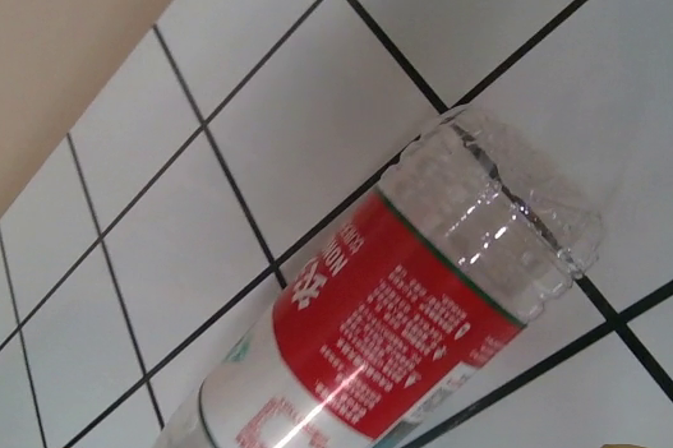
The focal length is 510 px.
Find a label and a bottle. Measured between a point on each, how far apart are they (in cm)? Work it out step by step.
Label: at (381, 328), depth ~ 13.3 cm
Bottle: at (473, 232), depth ~ 13.1 cm
Offset in the image plane ~ 3.4 cm
Depth offset = 13.3 - 13.1 = 0.2 cm
Straight-line distance = sqrt(offset in the image plane**2 + depth offset**2) = sqrt(3.4**2 + 0.2**2) = 3.4 cm
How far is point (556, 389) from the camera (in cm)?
16.5
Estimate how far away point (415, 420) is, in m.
0.149
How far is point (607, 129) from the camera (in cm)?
16.9
